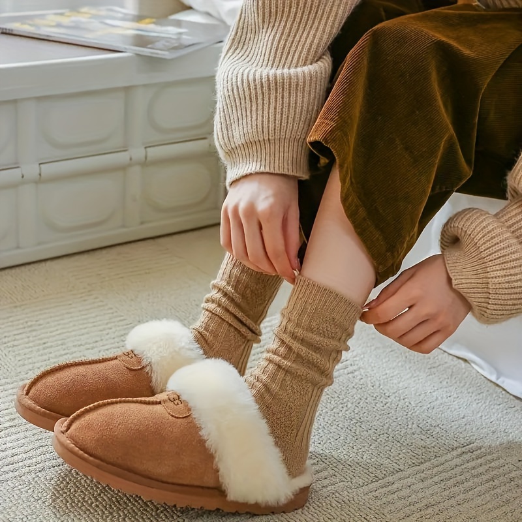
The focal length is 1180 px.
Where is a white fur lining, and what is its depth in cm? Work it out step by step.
Position in the image: (236, 433)
Edge pixels: (192, 364), (279, 504)
Span in pixels = sqrt((279 - 192)^2 + (504 - 364)^2) = 165 px
Actual span ≈ 15.8 cm
Depth = focal length * actual span / span in pixels = 1180 * 15.8 / 165 = 113.0 cm
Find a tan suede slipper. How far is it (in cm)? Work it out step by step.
Position in the image: (186, 445)
Edge pixels: (57, 425), (309, 470)
Span in pixels = sqrt((309 - 57)^2 + (470 - 425)^2) = 256 px
Actual span ≈ 24.5 cm
Depth = focal length * actual span / span in pixels = 1180 * 24.5 / 256 = 112.9 cm
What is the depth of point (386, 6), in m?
1.242
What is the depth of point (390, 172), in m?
1.083
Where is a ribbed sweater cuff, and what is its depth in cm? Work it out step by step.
Position in the image: (268, 159)
Edge pixels: (226, 163), (308, 154)
Span in pixels = sqrt((308 - 226)^2 + (163 - 154)^2) = 82 px
Actual span ≈ 8.0 cm
Depth = focal length * actual span / span in pixels = 1180 * 8.0 / 82 = 115.1 cm
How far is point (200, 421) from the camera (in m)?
1.131
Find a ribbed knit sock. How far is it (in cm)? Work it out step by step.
Position in the image: (301, 366)
Edge pixels: (290, 474), (323, 288)
Span in pixels = sqrt((323 - 290)^2 + (474 - 288)^2) = 189 px
Actual span ≈ 18.1 cm
Depth = focal length * actual span / span in pixels = 1180 * 18.1 / 189 = 113.0 cm
